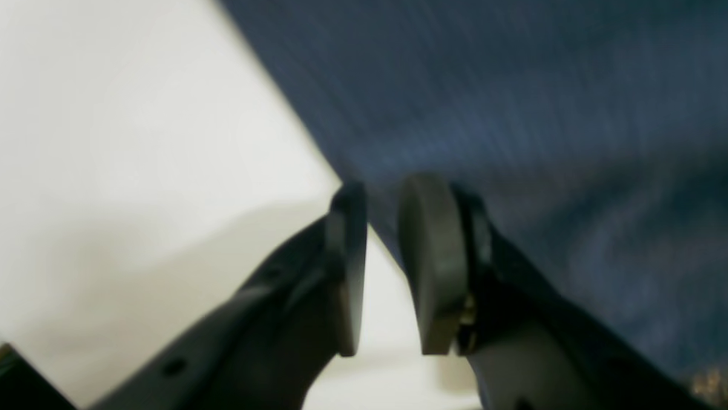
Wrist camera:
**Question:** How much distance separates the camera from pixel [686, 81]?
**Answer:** approx. 11.0 cm

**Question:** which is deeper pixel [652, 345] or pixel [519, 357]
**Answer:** pixel [652, 345]

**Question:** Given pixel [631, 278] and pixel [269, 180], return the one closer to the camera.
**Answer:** pixel [631, 278]

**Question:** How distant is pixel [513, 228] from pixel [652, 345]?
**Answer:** approx. 7.8 cm

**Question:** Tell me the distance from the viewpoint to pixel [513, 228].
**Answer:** approx. 14.8 cm

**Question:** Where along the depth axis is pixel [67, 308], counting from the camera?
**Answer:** approx. 28.8 cm

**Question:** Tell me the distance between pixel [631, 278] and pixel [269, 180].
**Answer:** approx. 15.0 cm

